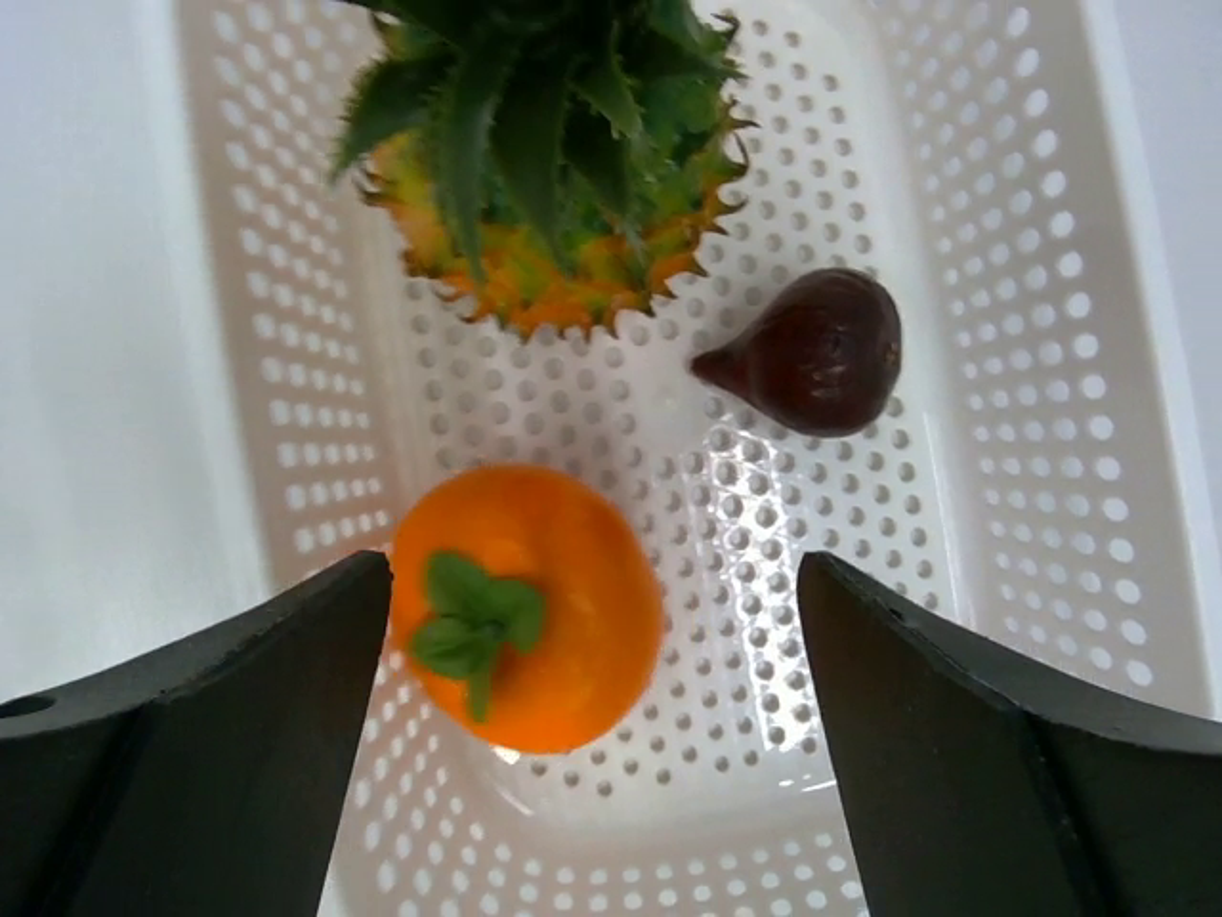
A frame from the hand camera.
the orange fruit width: 2.7 inches
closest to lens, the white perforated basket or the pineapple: the pineapple
